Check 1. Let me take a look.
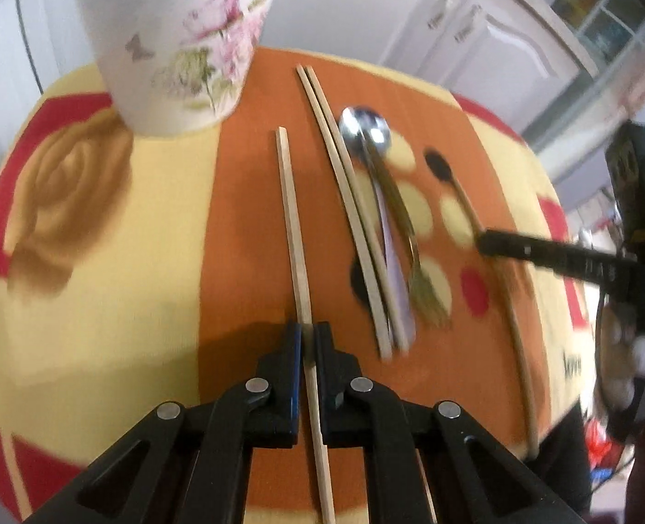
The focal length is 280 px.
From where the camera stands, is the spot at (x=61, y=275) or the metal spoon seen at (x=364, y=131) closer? The spot at (x=61, y=275)
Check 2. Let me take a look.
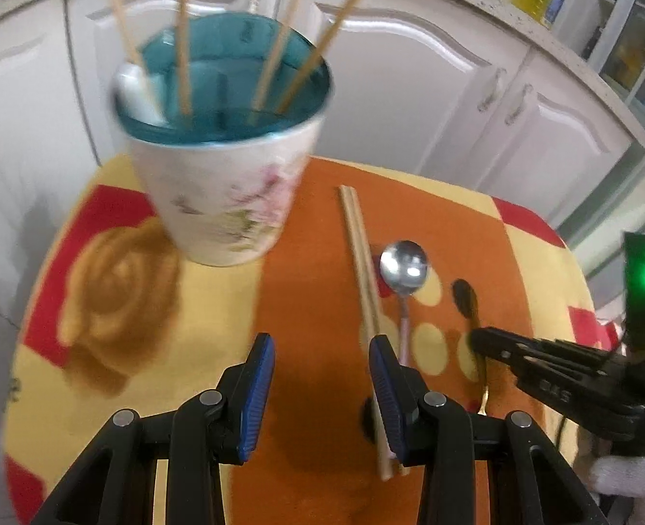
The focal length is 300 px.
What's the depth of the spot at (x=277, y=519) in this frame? Roughly 12.0 cm
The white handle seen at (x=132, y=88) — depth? Roughly 9.0 cm
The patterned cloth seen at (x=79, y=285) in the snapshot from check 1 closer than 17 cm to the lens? Yes
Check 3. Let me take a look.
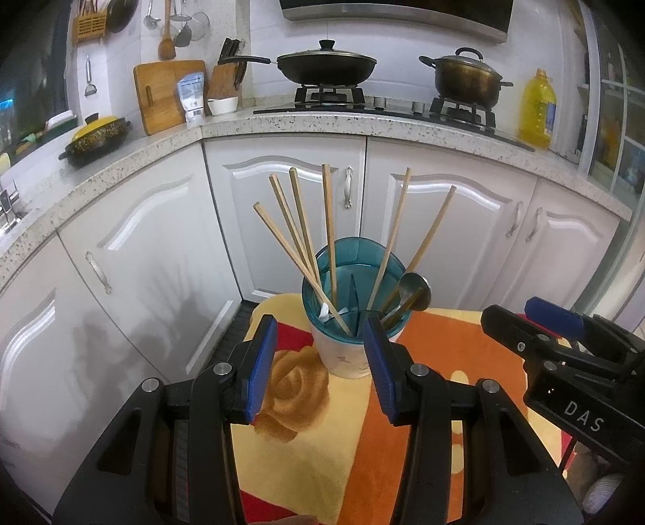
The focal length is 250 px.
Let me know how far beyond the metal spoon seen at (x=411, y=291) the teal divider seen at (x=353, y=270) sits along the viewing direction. Roughly 7.9 cm
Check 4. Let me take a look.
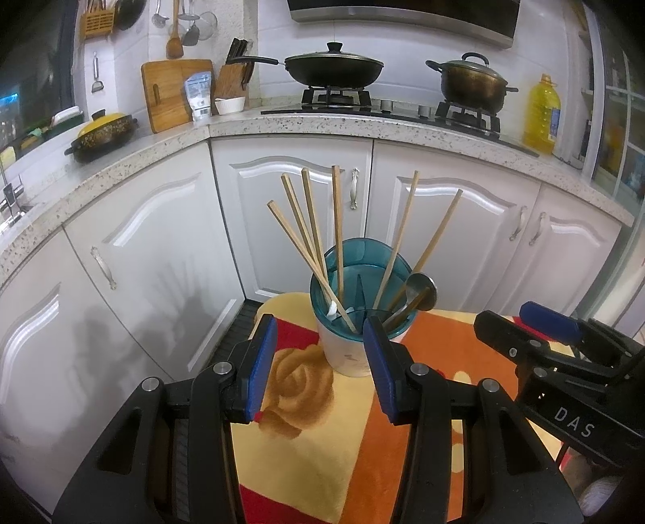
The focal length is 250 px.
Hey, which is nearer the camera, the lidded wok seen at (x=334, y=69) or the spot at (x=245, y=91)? The lidded wok seen at (x=334, y=69)
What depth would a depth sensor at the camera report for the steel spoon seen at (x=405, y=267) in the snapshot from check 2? Roughly 21.4 cm
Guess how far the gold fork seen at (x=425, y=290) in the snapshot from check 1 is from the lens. Roughly 15.9 cm
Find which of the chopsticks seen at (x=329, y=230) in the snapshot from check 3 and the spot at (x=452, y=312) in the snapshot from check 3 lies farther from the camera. The spot at (x=452, y=312) in the snapshot from check 3
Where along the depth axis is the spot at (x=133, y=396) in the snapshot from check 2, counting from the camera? Roughly 14.1 cm
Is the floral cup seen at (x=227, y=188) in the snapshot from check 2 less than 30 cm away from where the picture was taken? Yes
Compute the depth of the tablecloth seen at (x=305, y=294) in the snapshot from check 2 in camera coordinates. Roughly 20.5 cm
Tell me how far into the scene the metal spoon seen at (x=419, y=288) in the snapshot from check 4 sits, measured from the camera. Roughly 23.0 cm
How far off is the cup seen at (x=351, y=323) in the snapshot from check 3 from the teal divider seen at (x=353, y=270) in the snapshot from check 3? Roughly 6.6 cm
